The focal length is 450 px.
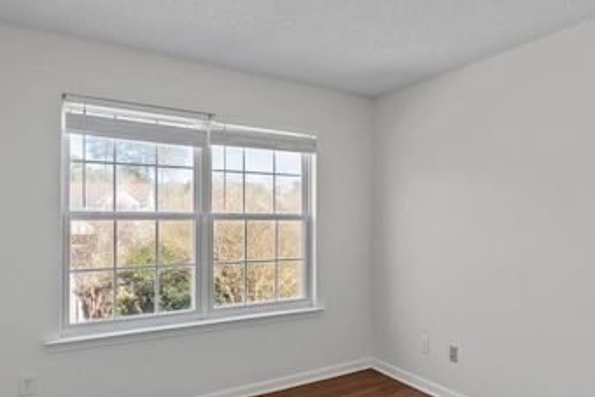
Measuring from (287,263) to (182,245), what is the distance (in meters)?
0.92

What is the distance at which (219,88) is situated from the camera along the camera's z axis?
352cm

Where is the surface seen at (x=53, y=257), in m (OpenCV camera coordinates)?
(-1.50, 0.39, 2.93)

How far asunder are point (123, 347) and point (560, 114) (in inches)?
125

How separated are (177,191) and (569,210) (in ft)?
8.66

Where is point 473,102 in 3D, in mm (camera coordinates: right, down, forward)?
(1303, -693, 3267)

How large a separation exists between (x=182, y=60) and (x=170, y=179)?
851 millimetres

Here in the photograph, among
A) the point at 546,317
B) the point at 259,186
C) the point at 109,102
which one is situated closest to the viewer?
the point at 546,317

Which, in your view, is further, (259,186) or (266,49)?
(259,186)

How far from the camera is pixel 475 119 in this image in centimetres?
324

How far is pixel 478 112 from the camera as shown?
127 inches

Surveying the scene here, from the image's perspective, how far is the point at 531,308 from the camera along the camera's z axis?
2742mm

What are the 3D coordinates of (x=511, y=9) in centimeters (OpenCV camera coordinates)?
(119, -103, 248)

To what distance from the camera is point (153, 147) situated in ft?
10.9

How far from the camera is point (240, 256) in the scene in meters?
3.65

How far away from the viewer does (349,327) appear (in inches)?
157

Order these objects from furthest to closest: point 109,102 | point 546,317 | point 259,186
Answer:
point 259,186 > point 109,102 > point 546,317

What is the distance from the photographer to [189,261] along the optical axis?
3.43m

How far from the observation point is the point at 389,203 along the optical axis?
4.01 m

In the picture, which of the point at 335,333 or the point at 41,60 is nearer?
the point at 41,60

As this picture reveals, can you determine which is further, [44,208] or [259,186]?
[259,186]

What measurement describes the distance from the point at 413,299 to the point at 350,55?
2004mm

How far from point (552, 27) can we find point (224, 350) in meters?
3.09
